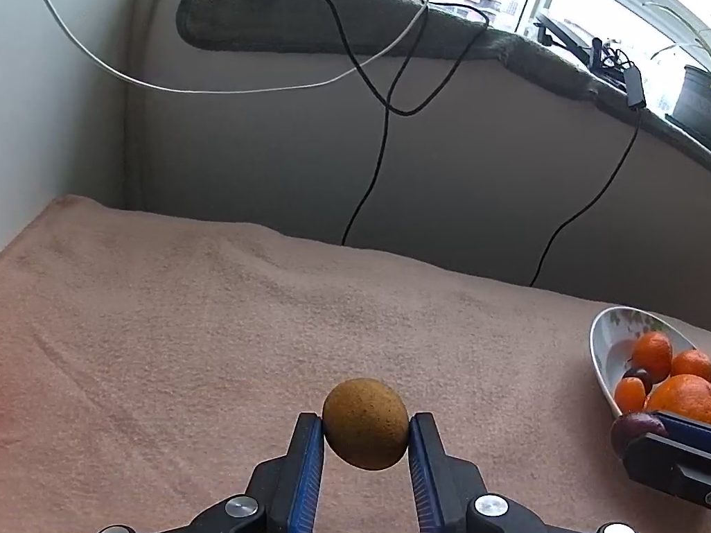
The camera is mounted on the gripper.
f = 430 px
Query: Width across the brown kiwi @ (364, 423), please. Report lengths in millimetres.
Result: 24 mm
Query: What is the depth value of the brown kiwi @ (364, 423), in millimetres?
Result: 111 mm
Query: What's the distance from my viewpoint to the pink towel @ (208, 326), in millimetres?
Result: 228 mm
